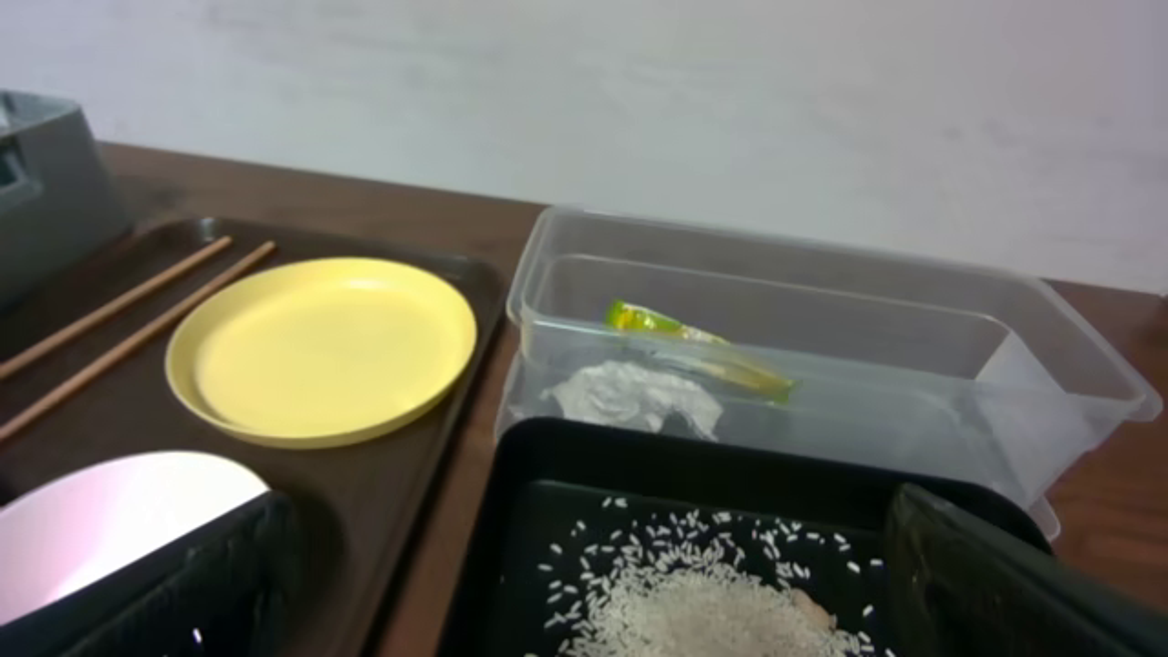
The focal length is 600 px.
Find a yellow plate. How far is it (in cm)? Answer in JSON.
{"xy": [318, 354], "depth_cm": 38.7}
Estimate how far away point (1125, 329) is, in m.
0.51
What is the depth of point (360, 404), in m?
0.35
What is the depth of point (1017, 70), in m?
0.47
